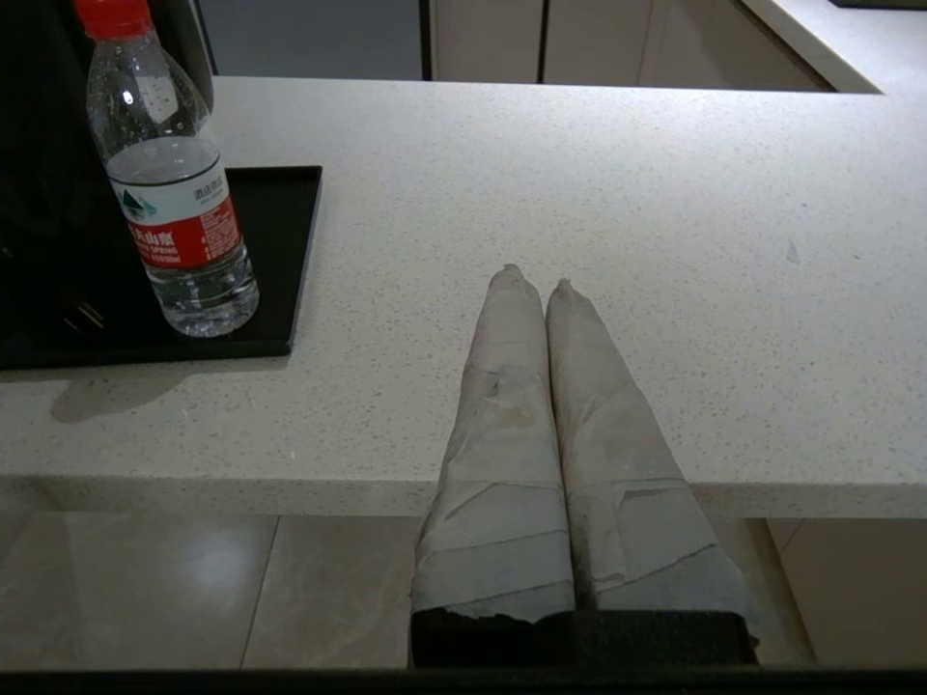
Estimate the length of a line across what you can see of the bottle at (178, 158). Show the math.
True size ≈ 6.2 cm
Endpoints: (110, 179), (217, 147)
Size in the image = √((217 − 110)² + (179 − 147)²) = 112 px
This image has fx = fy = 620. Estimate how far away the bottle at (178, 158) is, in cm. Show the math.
Distance = focal length × true size / size in the image = 620 × 6.2 / 112 = 34.3 cm
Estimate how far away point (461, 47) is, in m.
1.94
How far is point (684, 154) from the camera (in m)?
0.64
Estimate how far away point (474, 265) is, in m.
0.48
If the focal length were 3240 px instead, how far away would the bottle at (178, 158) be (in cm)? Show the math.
Distance = focal length × true size / size in the image = 3240 × 6.2 / 112 = 179.4 cm
